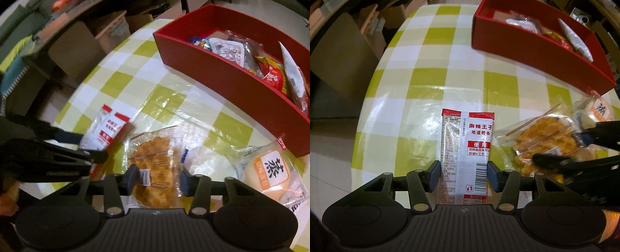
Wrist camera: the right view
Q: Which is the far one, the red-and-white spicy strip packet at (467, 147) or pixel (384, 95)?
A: pixel (384, 95)
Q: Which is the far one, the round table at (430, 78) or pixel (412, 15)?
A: pixel (412, 15)
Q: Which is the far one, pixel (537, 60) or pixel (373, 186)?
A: pixel (537, 60)
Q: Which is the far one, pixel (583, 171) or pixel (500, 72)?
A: pixel (500, 72)
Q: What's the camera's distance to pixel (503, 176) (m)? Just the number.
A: 0.107
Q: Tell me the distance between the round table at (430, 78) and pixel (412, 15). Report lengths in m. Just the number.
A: 0.215
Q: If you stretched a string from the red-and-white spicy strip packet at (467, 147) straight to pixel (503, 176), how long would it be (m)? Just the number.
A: 0.057
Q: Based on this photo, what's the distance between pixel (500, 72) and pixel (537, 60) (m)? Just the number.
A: 0.069
